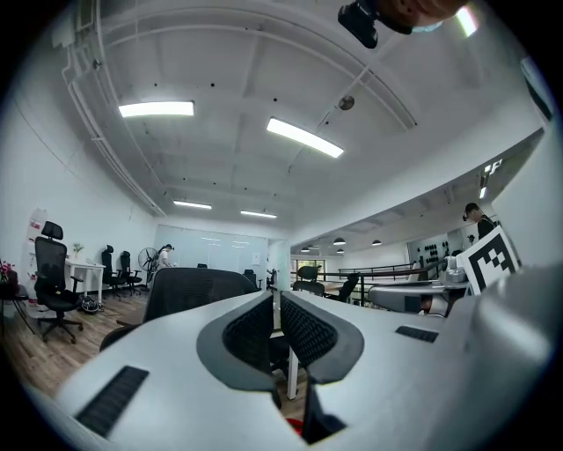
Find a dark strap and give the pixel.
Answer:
(315, 421)

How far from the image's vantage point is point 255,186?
6.902 ft

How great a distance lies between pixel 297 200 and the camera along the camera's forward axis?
2.596 metres

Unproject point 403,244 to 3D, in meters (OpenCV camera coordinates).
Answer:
(3.402, 0.471, 2.874)

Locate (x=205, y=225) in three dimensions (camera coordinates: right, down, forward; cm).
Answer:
(-143.8, -2.9, 234.8)

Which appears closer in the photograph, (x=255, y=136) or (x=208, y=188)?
(x=255, y=136)

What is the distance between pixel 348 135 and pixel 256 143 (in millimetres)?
960

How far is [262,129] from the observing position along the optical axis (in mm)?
1101

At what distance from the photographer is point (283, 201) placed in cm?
252.8

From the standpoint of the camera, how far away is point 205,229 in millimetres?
2335

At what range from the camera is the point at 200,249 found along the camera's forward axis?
2.197 meters

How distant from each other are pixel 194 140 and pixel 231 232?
1752 mm

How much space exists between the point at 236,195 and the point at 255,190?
343 millimetres

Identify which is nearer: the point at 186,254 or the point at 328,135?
the point at 328,135

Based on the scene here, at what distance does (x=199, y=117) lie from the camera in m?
0.888

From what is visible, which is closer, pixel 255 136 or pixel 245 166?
pixel 255 136

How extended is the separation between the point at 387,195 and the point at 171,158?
264.2 centimetres

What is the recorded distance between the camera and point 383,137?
1.024 meters
